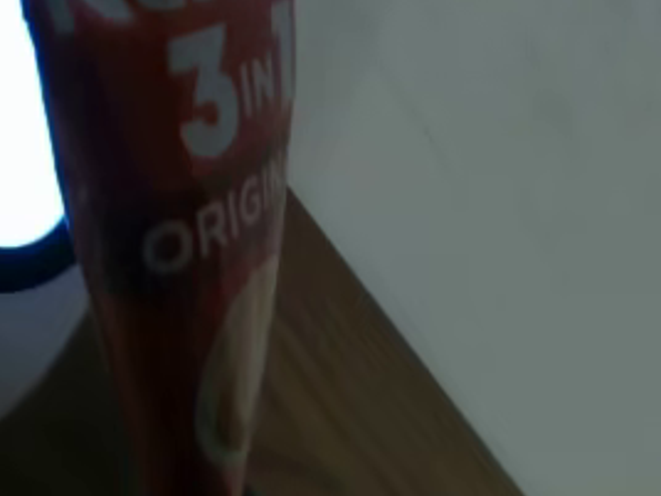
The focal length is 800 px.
I need the actual distance from the spot at column 109, row 67 to the spot at column 129, row 206, not the on-screen one.
1.1 cm

Okay, the spot at column 109, row 67 versus the spot at column 644, row 442: which one's closer to the camera?
the spot at column 109, row 67

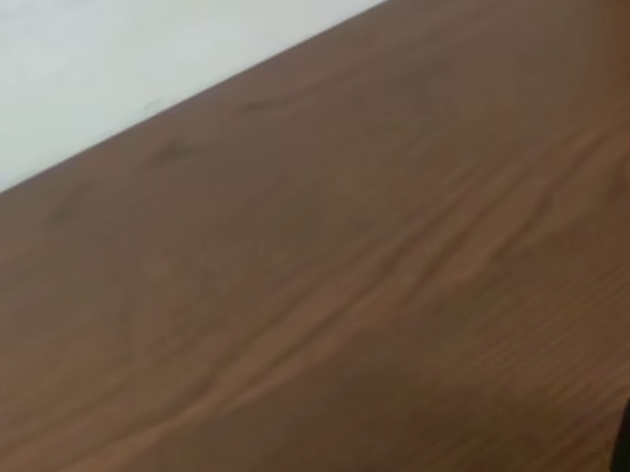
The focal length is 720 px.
I need the actual distance from the spot at column 324, row 444 to the spot at column 202, row 395, not the on-screen one.
6.9 cm

Okay, the spot at column 324, row 444 versus the spot at column 211, row 315: which one's closer to the camera?
the spot at column 324, row 444

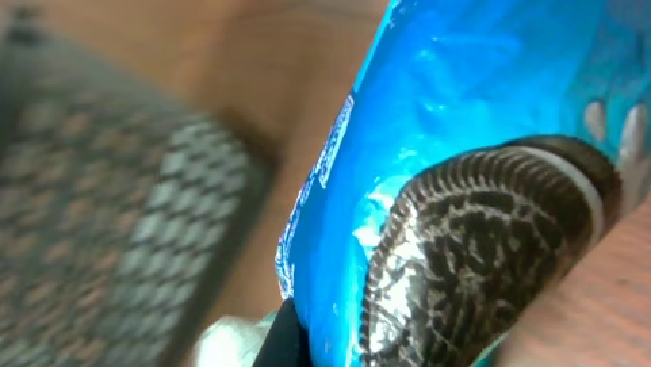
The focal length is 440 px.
I need the actual distance from the spot at column 479, row 329 to the spot at column 523, row 179, not the on-screen one.
2.3 cm

Okay, the spot at column 523, row 179 versus the spot at column 259, row 163: which one's closer to the camera?
the spot at column 523, row 179

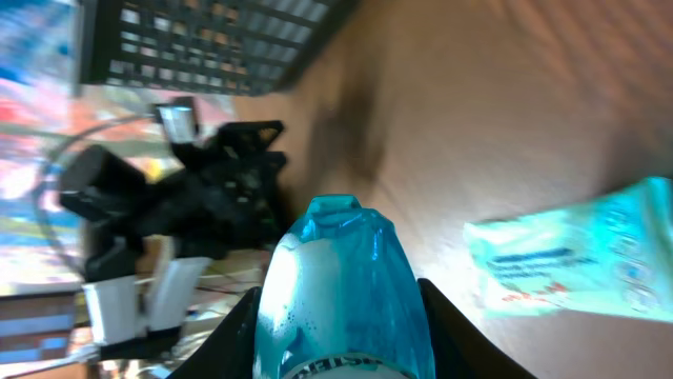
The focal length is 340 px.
I need the actual distance from the spot at column 553, row 195 to the spot at column 134, row 310, not the on-screen one.
51.4 cm

Okay, the spot at column 186, row 125 versus the spot at column 614, row 337: which one's closer to the camera?
the spot at column 614, row 337

